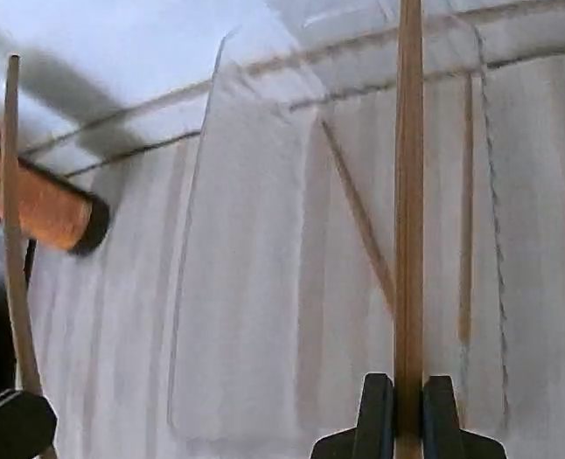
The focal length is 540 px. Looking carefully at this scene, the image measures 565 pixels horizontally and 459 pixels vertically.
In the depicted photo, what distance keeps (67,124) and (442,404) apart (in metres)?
0.50

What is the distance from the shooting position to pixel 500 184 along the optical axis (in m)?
0.32

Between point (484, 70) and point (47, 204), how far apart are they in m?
0.38

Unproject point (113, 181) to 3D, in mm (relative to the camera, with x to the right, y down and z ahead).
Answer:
(-175, -49, 535)

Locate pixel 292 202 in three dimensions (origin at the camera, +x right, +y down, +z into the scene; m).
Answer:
(0.007, -0.020, 0.401)

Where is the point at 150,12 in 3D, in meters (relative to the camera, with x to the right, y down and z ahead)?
(-0.102, -0.155, 0.365)

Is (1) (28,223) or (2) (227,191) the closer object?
(2) (227,191)

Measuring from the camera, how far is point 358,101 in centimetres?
40.2

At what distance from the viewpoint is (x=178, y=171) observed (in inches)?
19.03

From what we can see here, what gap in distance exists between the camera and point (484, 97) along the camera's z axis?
349 millimetres

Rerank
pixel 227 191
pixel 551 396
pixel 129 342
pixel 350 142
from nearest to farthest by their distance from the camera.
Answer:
1. pixel 551 396
2. pixel 227 191
3. pixel 350 142
4. pixel 129 342

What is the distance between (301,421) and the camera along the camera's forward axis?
336 millimetres

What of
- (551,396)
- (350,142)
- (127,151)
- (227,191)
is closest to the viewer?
(551,396)

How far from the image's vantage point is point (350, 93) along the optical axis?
40.3cm

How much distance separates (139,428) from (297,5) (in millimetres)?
336

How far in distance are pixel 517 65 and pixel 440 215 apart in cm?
12.6

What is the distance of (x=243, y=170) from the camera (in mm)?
341

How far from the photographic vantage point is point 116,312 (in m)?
0.46

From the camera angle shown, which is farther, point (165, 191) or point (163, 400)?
point (165, 191)

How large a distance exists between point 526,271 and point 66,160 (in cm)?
47.0

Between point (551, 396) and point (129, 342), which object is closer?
point (551, 396)

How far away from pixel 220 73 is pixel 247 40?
6.8cm

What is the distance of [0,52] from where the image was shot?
411 millimetres
